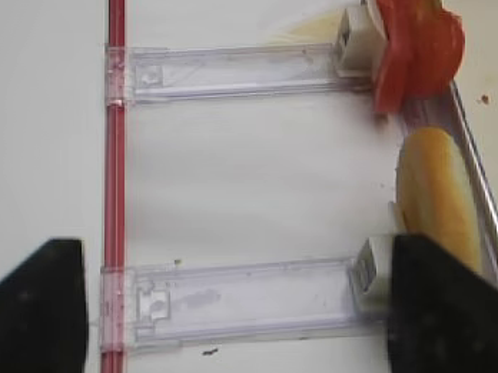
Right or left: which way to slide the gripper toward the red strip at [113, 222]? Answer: left
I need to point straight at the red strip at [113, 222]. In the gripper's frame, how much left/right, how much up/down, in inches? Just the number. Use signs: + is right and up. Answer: (-2.4, -4.2)
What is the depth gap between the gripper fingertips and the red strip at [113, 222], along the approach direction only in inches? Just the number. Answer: 8.3
